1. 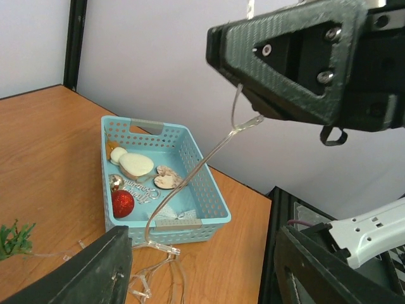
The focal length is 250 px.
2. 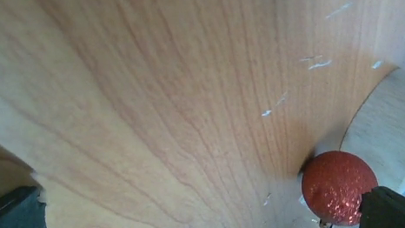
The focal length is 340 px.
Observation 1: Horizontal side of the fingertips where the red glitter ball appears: left
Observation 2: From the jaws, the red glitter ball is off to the right as seen in the photo.
